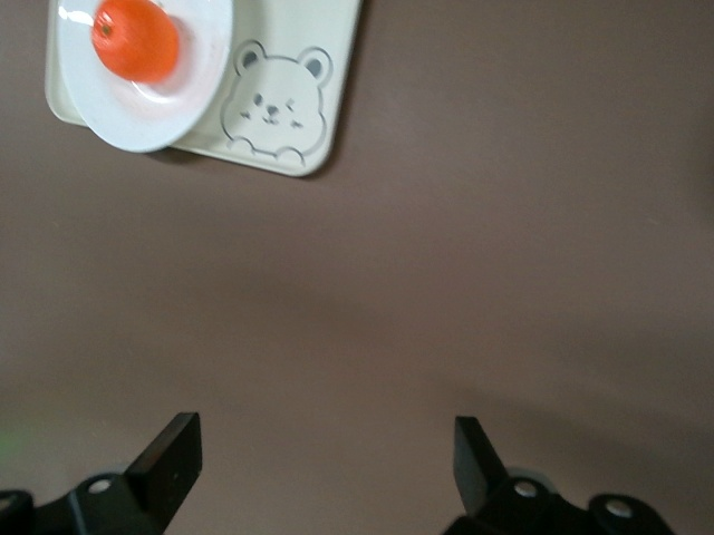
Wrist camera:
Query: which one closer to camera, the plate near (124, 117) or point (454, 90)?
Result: Point (454, 90) is nearer.
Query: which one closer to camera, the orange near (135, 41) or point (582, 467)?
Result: Point (582, 467) is nearer.
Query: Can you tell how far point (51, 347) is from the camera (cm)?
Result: 56.7 centimeters.
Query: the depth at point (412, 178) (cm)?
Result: Around 35.7 centimeters.
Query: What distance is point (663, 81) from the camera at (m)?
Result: About 0.284 meters.
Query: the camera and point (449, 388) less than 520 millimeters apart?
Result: yes
